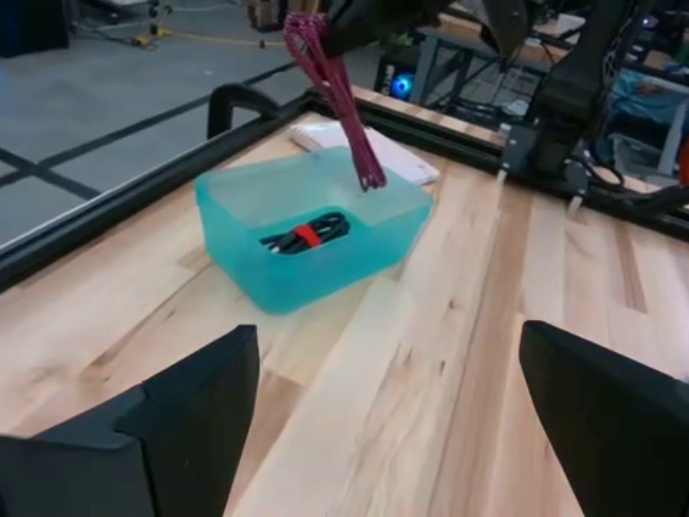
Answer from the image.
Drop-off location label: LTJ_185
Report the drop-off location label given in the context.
The drop-off location label is LTJ_185.
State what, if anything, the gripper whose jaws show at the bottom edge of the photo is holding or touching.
Its open jaws are not holding or touching anything that can be seen.
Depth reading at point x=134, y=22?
approx. 360.7 cm
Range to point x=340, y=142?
approx. 62.6 cm
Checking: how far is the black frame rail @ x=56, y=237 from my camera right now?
approx. 36.5 cm
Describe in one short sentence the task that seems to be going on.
A robot arm seems to be moving a bundle of dark pink cord into or out of a teal bin.
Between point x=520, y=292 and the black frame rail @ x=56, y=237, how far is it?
approx. 41.3 cm
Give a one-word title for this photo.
Workbench
